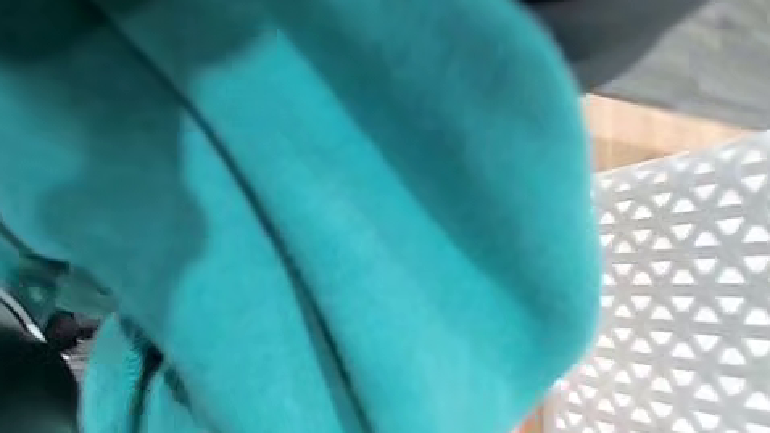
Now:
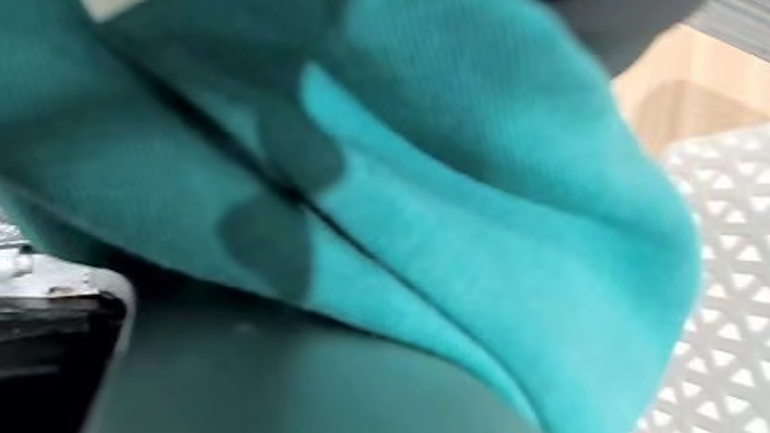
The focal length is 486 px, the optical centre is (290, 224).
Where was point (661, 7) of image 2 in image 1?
on the gripper
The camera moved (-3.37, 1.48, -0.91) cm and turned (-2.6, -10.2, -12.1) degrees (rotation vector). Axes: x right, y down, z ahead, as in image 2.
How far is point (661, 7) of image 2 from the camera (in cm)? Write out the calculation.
In image 1: it moves with the camera, so can't triangulate
Depth ~ 7.3 cm
